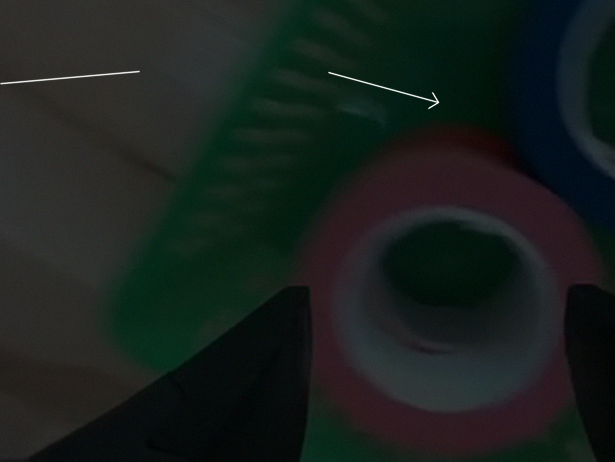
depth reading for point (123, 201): 19.7 cm
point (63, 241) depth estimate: 20.2 cm
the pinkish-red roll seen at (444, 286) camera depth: 18.3 cm
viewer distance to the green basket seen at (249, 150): 18.7 cm
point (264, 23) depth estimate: 17.9 cm
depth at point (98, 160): 19.5 cm
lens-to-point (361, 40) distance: 17.7 cm
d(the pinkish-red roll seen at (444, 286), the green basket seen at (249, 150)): 6.5 cm
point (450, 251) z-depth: 18.0 cm
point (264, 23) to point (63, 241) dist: 8.5 cm
